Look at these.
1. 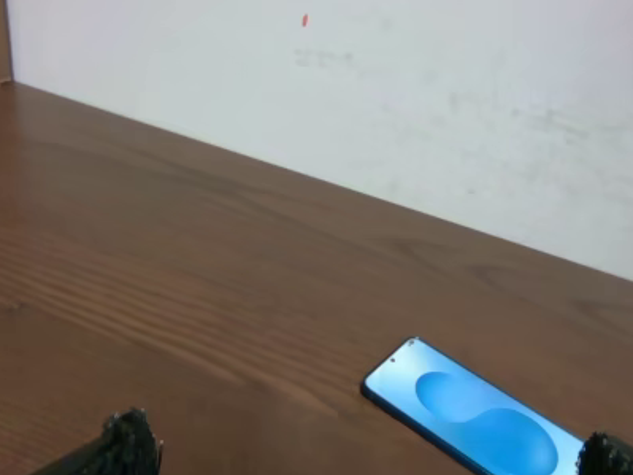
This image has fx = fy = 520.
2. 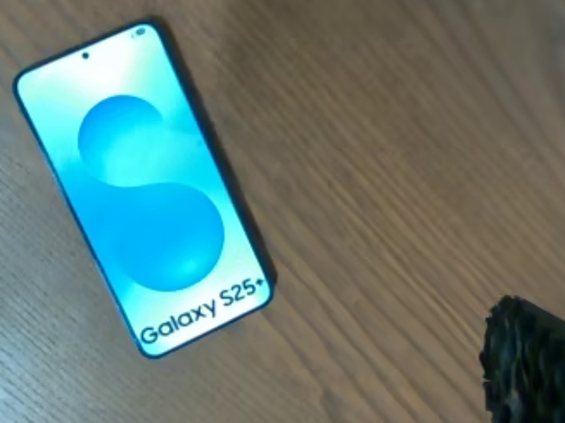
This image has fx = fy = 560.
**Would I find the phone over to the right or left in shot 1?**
right

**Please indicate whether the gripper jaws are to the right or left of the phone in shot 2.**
right

